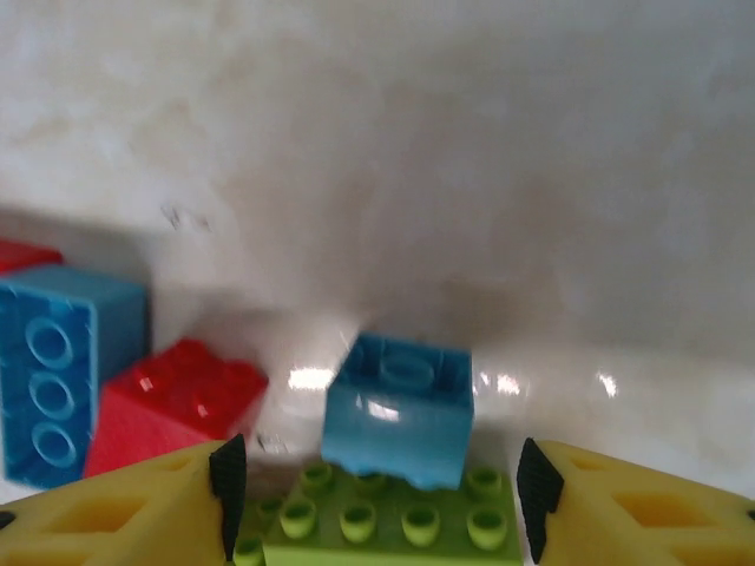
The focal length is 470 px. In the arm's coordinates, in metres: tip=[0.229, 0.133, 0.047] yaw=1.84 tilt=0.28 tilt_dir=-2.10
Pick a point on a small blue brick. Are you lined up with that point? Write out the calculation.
Small blue brick: at (399, 406)
Where the gripper would land: (389, 435)
Error right in the image ≈ 0.002 m
Error up in the image ≈ 0.007 m
Image right, in the arm's axes = (cos(yaw), sin(yaw)) = (cos(1.84), sin(1.84)) = (-0.266, 0.964)
Image up, in the arm's axes = (-sin(yaw), cos(yaw)) = (-0.964, -0.266)
Move = error right × image right + error up × image up = 0.002 × (-0.266, 0.964) + 0.007 × (-0.964, -0.266) = (-0.007, 0.000) m
Goal = tip + move = (0.229, 0.133) + (-0.007, 0.000) = (0.222, 0.133) m
Distance to move = √((-0.007)² + 0.000²) = 0.007 m
Lined up (within 0.02 m)? 0.007 < 0.02, so yes
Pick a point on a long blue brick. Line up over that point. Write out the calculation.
Long blue brick: at (59, 377)
Where the gripper would land: (389, 435)
Error right in the image ≈ -0.092 m
Error up in the image ≈ 0.002 m
Image right, in the arm's axes = (cos(yaw), sin(yaw)) = (cos(1.84), sin(1.84)) = (-0.266, 0.964)
Image up, in the arm's axes = (-sin(yaw), cos(yaw)) = (-0.964, -0.266)
Move = error right × image right + error up × image up = -0.092 × (-0.266, 0.964) + 0.002 × (-0.964, -0.266) = (0.023, -0.089) m
Goal = tip + move = (0.229, 0.133) + (0.023, -0.089) = (0.252, 0.044) m
Distance to move = √(0.023² + (-0.089)²) = 0.092 m
Lined up before the move (within 0.02 m)? 0.092 ≥ 0.02, so no
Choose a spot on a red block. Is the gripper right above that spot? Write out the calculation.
Red block: at (170, 400)
Where the gripper would land: (389, 435)
Error right in the image ≈ -0.056 m
Error up in the image ≈ 0.002 m
Image right, in the arm's axes = (cos(yaw), sin(yaw)) = (cos(1.84), sin(1.84)) = (-0.266, 0.964)
Image up, in the arm's axes = (-sin(yaw), cos(yaw)) = (-0.964, -0.266)
Move = error right × image right + error up × image up = -0.056 × (-0.266, 0.964) + 0.002 × (-0.964, -0.266) = (0.013, -0.055) m
Goal = tip + move = (0.229, 0.133) + (0.013, -0.055) = (0.242, 0.078) m
Distance to move = √(0.013² + (-0.055)²) = 0.057 m
Lined up (within 0.02 m)? 0.057 ≥ 0.02, so no
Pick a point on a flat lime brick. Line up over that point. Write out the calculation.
Flat lime brick: at (378, 525)
Where the gripper would land: (389, 435)
Error right in the image ≈ -0.003 m
Error up in the image ≈ -0.031 m
Image right, in the arm's axes = (cos(yaw), sin(yaw)) = (cos(1.84), sin(1.84)) = (-0.266, 0.964)
Image up, in the arm's axes = (-sin(yaw), cos(yaw)) = (-0.964, -0.266)
Move = error right × image right + error up × image up = -0.003 × (-0.266, 0.964) + (-0.031) × (-0.964, -0.266) = (0.031, 0.005) m
Goal = tip + move = (0.229, 0.133) + (0.031, 0.005) = (0.260, 0.138) m
Distance to move = √(0.031² + 0.005²) = 0.031 m
Lined up before the move (within 0.02 m)? 0.031 ≥ 0.02, so no
